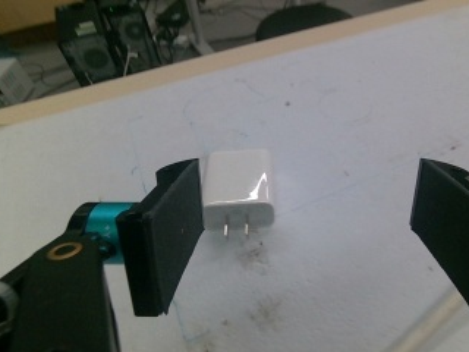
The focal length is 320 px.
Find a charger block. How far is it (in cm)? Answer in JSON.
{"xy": [238, 188], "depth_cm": 20.5}
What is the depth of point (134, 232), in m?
0.070
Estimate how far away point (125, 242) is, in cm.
7.1
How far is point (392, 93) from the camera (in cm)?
31.6
